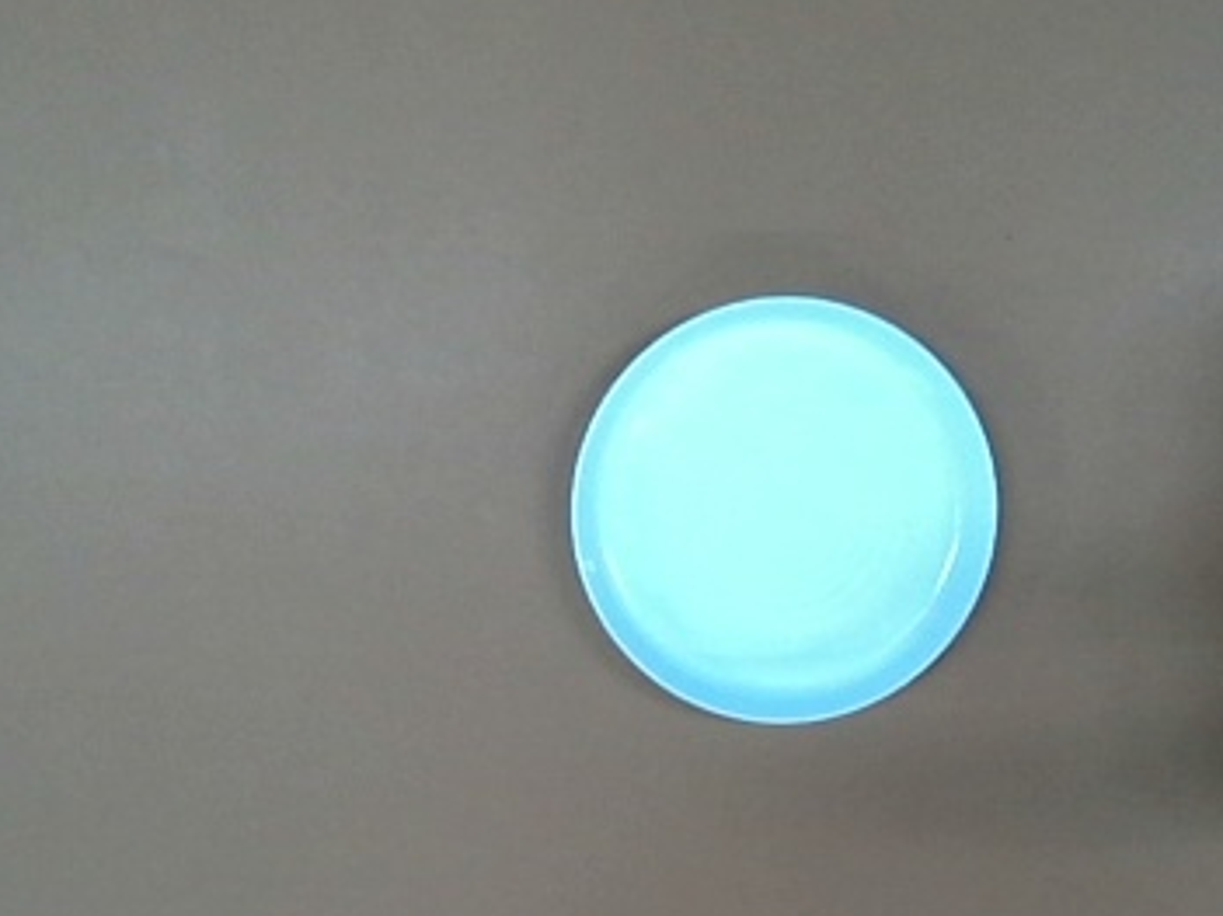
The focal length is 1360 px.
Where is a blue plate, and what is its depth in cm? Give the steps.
Position in the image: (782, 499)
Edges: (783, 297), (783, 722)
Apparent size = 722 − 297 = 425 px
Real size ≈ 18.6 cm
Distance from the camera = focal length × real size / apparent size = 1360 × 18.6 / 425 = 59.5 cm
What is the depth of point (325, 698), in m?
0.622
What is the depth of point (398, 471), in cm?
60.5
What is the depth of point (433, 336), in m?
0.596
